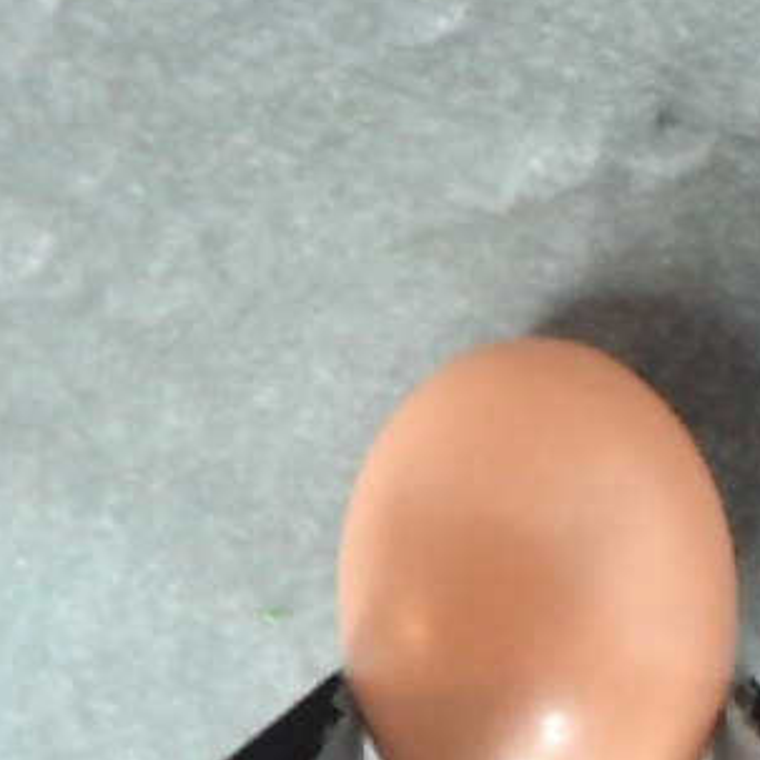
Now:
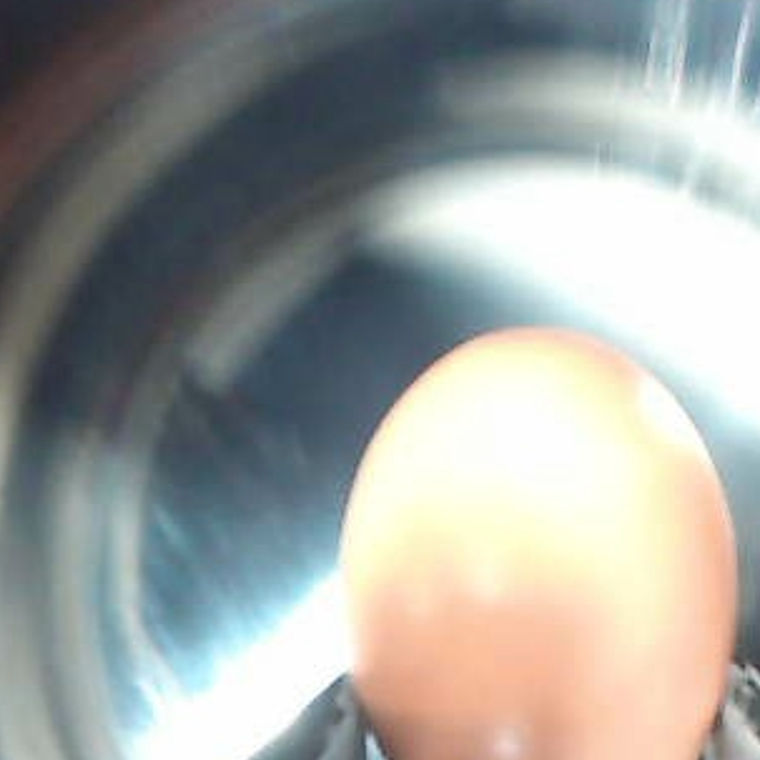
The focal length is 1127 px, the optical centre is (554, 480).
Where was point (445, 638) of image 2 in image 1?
moved
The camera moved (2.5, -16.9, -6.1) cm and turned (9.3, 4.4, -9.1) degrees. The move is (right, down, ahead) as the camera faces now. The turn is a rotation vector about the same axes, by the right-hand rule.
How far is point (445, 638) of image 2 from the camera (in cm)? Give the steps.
In image 1: it moved, so can't triangulate
Estimated depth ≈ 10.2 cm
